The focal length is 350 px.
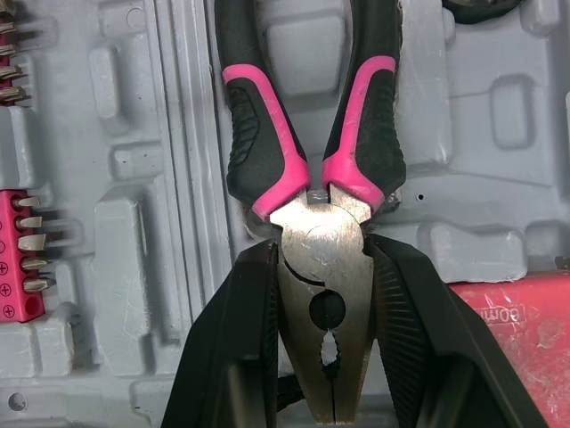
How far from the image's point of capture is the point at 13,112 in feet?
0.395

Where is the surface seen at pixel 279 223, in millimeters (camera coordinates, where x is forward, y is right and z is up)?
(87, -3, -2)

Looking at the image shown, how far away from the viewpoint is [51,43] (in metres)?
0.127

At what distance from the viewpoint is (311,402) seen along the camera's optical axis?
0.088m

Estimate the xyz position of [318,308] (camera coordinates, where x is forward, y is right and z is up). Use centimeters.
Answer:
(8.5, 0.7, -2.2)

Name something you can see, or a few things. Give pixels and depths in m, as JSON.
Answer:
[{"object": "tape measure", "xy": [508, 322], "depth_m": 0.105}]

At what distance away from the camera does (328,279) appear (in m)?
0.085

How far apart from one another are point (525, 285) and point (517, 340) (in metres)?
0.017

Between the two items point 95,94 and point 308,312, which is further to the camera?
point 95,94

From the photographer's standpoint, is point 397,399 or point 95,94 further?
point 95,94

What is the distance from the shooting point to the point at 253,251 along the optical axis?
0.282 feet

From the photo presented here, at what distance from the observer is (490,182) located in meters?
0.113

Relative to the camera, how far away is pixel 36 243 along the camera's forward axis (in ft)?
0.407

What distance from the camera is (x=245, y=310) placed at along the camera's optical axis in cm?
6.6

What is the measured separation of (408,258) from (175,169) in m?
0.080

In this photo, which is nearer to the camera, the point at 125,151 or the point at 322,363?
the point at 322,363

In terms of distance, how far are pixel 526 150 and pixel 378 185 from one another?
61 mm

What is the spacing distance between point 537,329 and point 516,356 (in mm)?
10
